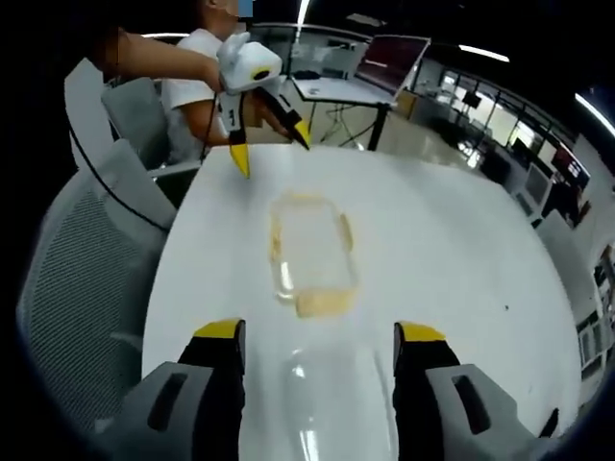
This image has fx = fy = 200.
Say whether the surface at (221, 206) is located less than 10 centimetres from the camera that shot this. No
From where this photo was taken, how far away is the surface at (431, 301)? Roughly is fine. About 25 centimetres from the camera.
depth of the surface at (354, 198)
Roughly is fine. Depth: 37 centimetres.
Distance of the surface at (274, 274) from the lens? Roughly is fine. I'd estimate 25 centimetres.
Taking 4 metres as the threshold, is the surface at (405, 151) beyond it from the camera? No
